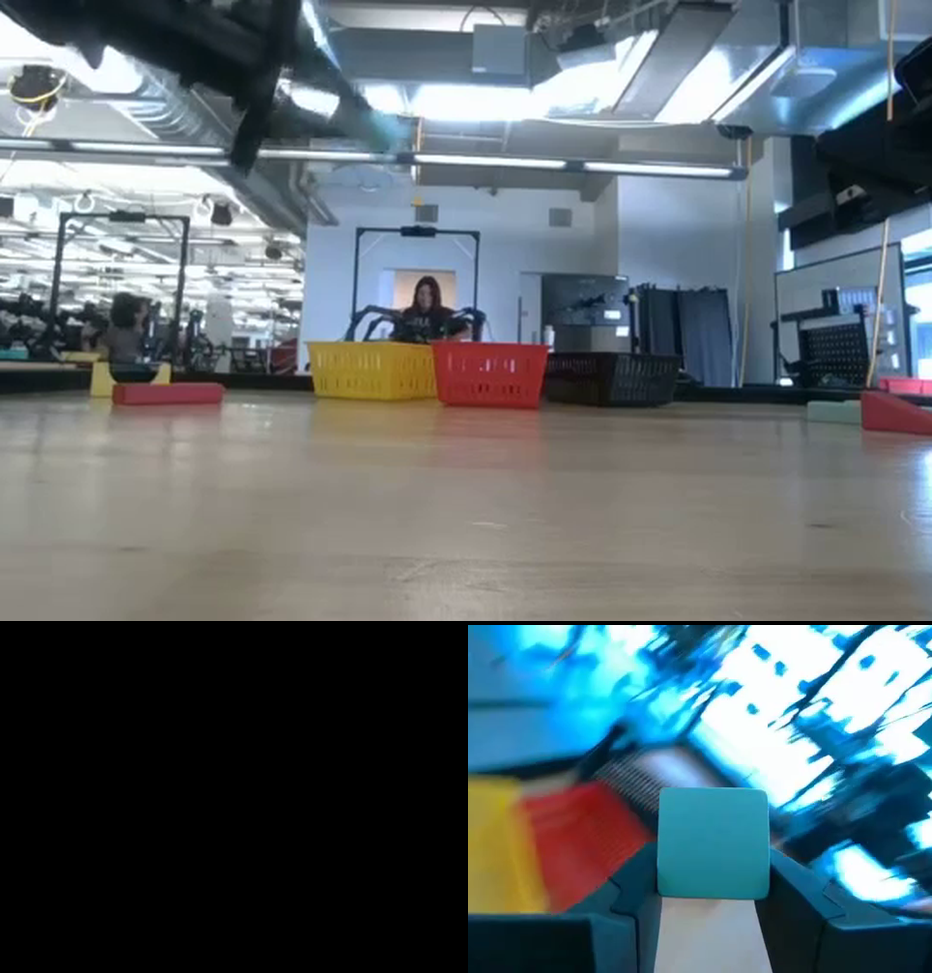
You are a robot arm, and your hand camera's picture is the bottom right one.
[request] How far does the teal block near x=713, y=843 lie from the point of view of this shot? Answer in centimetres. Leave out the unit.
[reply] 8.7
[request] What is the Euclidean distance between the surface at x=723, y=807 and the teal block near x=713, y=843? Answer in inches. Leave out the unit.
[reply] 0.4
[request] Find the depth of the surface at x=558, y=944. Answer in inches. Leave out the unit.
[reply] 1.3
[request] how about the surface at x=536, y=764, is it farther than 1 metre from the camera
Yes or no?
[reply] No
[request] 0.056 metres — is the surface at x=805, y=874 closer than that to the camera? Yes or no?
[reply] No
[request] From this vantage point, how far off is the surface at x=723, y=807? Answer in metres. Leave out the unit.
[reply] 0.089
